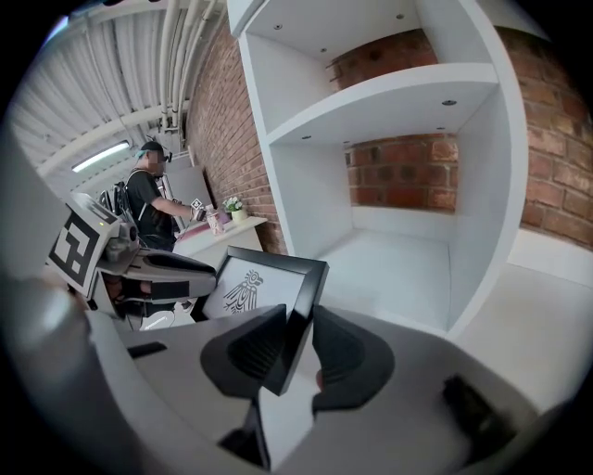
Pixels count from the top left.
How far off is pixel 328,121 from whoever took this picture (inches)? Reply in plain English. From the viewpoint of this photo, pixel 328,121 is 5.2 in away.
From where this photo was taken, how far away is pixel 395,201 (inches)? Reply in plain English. Pixel 395,201 is at a depth of 14.1 in.
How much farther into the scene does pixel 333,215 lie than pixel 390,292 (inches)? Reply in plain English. The depth gap between pixel 390,292 and the farther pixel 333,215 is 5.7 in.
